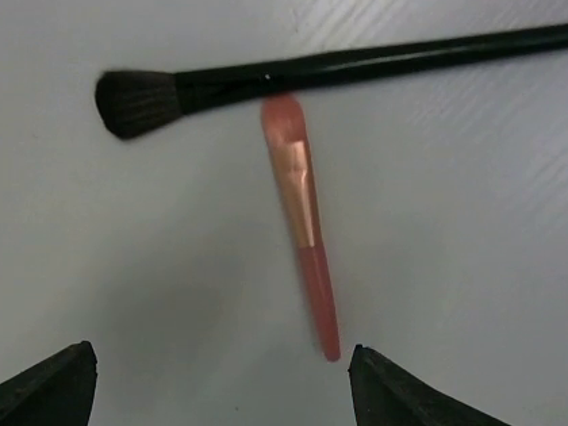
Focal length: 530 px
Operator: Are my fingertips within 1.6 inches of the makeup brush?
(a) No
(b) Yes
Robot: (a)
